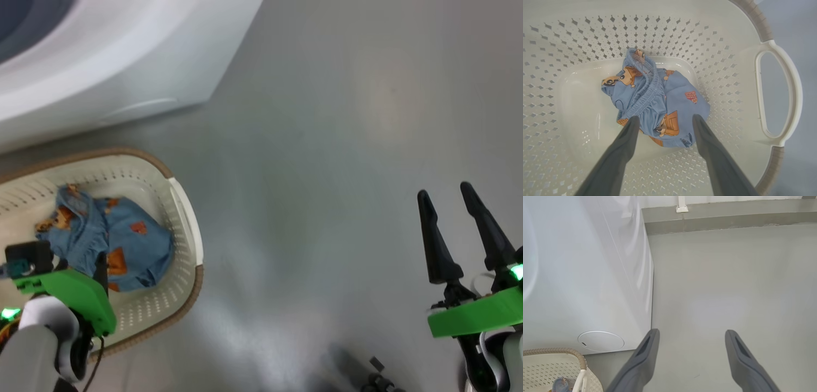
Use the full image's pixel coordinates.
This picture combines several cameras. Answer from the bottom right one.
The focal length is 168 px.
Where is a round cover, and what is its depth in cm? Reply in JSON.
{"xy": [601, 341], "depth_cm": 40.6}
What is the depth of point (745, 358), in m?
0.080
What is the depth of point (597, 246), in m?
0.228
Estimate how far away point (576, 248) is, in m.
0.228
